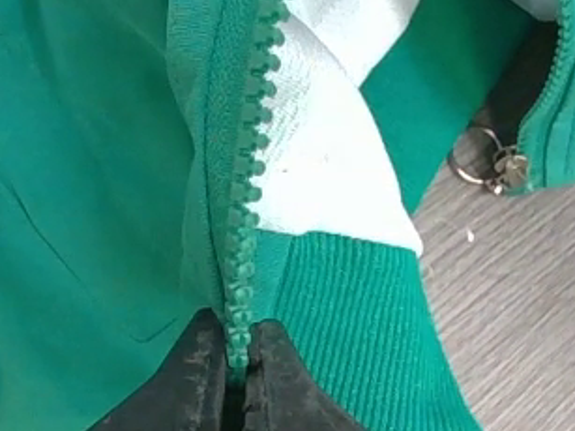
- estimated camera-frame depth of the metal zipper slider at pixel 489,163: 275 millimetres.
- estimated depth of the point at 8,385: 195 millimetres.
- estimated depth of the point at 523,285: 274 millimetres.
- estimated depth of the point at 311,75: 162 millimetres.
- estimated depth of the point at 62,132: 192 millimetres.
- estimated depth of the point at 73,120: 191 millimetres.
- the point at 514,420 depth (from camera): 266 millimetres.
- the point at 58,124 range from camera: 191 millimetres.
